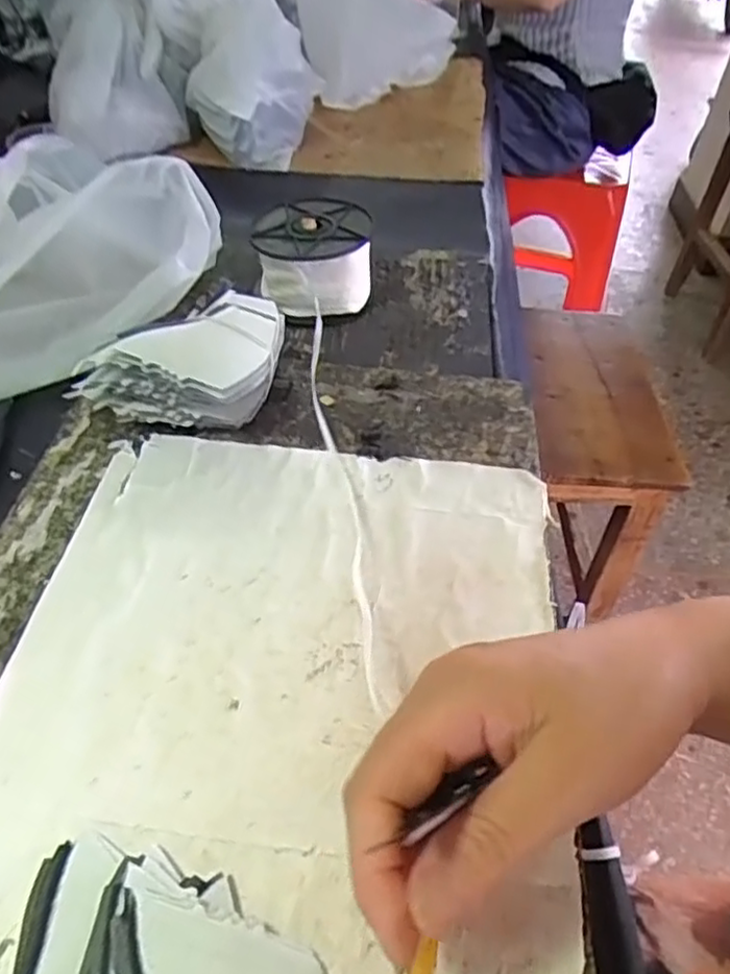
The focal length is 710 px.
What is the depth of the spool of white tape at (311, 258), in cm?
54.4
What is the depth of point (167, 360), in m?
0.42
